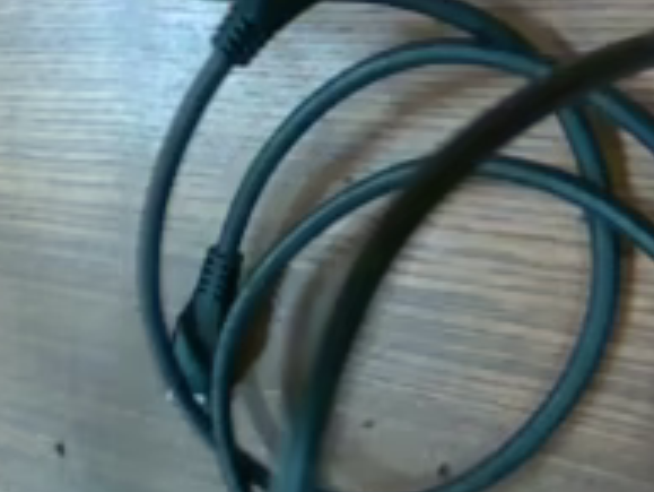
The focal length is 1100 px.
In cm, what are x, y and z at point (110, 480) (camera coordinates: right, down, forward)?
(-6.1, 6.6, 30.1)

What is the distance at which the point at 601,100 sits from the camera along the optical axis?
241 mm

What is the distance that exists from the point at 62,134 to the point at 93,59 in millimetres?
23

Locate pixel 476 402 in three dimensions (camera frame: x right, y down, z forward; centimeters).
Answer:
(3.2, 3.6, 25.7)

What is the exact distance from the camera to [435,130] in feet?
0.862

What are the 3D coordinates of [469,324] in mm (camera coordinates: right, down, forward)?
(30, 18, 258)

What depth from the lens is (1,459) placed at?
1.044 ft

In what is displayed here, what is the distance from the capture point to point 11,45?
319 mm

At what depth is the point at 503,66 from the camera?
0.824 feet

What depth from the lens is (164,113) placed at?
0.967ft

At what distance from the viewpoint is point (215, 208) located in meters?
0.287

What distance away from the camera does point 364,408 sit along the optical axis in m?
0.268

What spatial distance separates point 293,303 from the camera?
27.7 cm
